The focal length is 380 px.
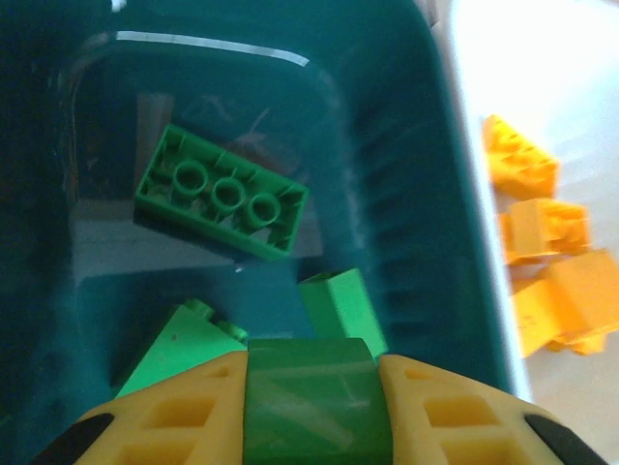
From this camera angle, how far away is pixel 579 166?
31.2cm

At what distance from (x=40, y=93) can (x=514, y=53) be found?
31.2 centimetres

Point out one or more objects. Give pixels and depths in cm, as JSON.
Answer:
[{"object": "teal tray", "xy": [406, 145], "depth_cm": 17.9}, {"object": "green brick", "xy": [309, 417], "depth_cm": 7.4}]

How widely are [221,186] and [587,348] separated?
231mm

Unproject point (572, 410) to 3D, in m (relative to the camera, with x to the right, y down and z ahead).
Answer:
(0.180, 0.119, 0.257)

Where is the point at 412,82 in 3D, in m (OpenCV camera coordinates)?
(0.047, -0.069, 0.172)

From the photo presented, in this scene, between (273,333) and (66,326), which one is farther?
(273,333)

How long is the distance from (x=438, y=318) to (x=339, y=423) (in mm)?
108

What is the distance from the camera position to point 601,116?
341 millimetres

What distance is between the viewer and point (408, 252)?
0.182 metres

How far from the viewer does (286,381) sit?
3.12 inches

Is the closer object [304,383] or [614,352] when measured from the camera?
[304,383]

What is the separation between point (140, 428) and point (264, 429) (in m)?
0.023

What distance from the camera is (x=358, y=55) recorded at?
0.187 meters

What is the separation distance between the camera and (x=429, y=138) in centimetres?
16.7

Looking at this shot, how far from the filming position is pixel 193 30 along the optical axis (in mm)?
173

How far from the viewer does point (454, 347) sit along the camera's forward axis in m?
0.162

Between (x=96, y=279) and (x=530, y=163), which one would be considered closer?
(x=96, y=279)
